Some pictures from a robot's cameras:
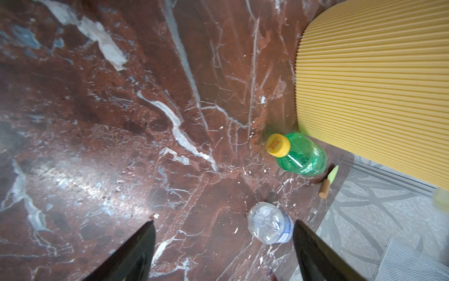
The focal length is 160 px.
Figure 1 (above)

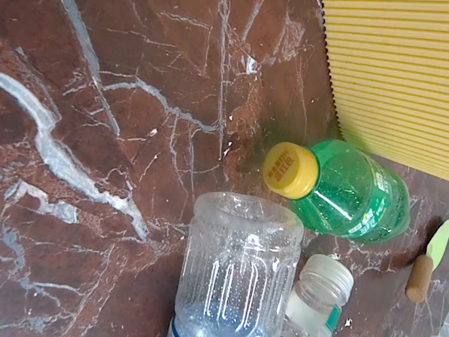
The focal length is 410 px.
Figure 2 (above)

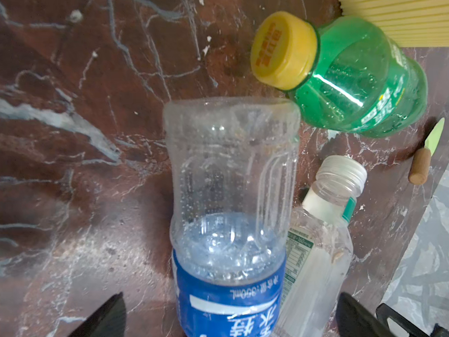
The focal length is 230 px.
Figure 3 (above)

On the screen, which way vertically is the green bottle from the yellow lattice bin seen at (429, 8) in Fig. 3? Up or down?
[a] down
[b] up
a
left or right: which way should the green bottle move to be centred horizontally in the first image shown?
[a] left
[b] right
a
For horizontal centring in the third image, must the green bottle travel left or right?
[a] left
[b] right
a
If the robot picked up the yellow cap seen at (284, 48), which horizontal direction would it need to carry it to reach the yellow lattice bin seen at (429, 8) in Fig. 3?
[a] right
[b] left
a
